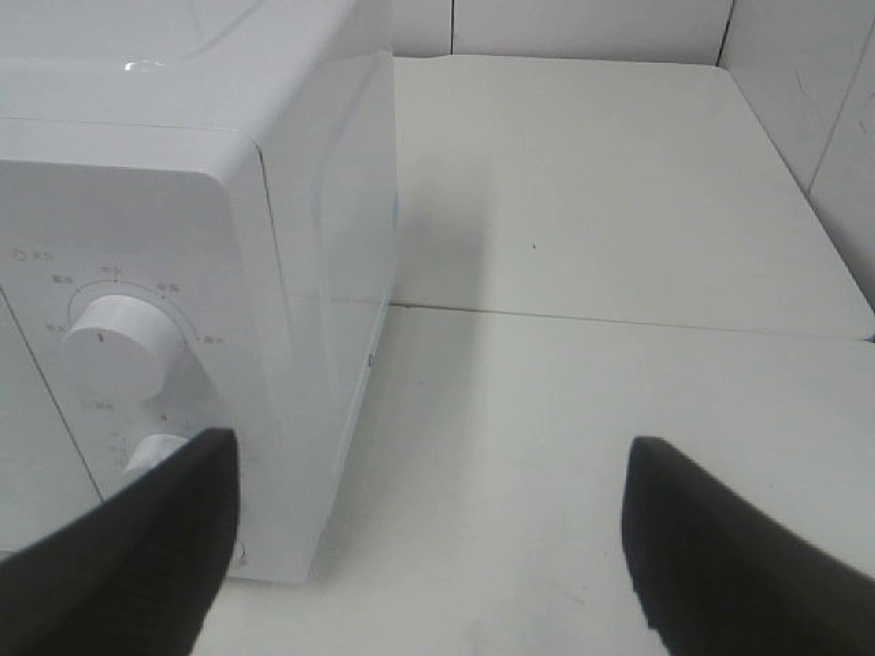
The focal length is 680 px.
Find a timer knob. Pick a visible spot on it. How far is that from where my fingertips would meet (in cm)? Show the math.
Where the fingertips would meet: at (438, 480), depth ~ 12.0 cm
Timer knob: at (123, 347), depth ~ 23.6 cm
Ahead = object depth - fingertip depth = 23.6 - 12.0 = 11.6 cm
Right of the fingertips ~ -10.8 cm
Down from the fingertips ~ -1.6 cm
Total distance = sqrt(ahead**2 + right**2 + down**2) = sqrt(11.6**2 + (-10.8)**2 + (-1.6)**2) = 15.9 cm
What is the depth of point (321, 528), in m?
0.373
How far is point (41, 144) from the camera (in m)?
0.223
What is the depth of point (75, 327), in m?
0.235
